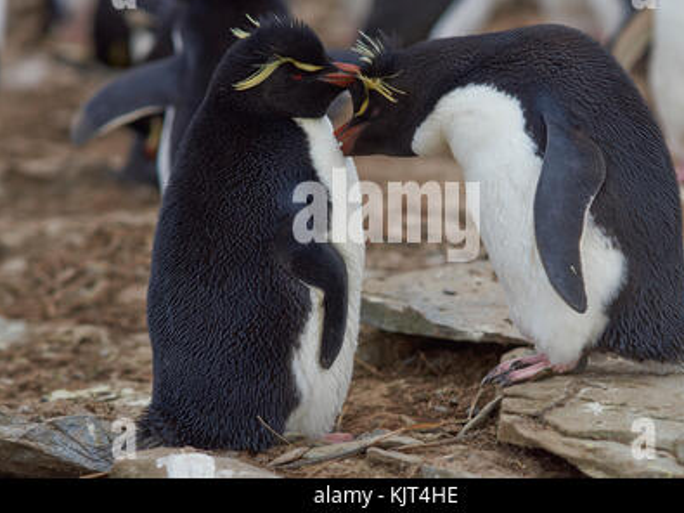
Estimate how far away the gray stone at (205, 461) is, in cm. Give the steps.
Edge pixels: (109, 475), (280, 475)
True size ≈ 40.3 cm
Size in pixels = 280 - 109 = 171 px
Focal length ≈ 1200 px
Distance = focal length * true size / size in pixels = 1200 * 40.3 / 171 = 282.8 cm
